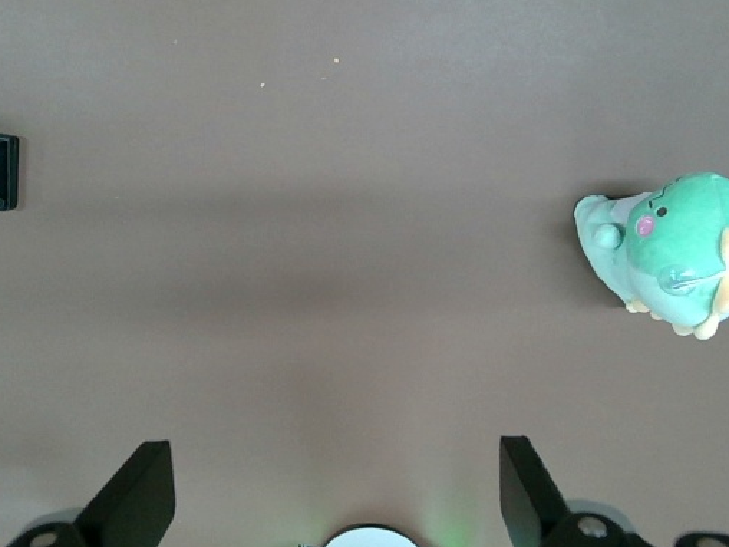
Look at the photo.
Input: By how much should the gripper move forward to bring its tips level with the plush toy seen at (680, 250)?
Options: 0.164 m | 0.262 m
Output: 0.262 m
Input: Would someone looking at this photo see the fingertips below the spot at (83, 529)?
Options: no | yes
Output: no
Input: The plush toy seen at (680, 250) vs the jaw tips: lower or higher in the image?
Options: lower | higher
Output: higher
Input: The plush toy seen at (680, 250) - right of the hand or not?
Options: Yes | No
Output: Yes
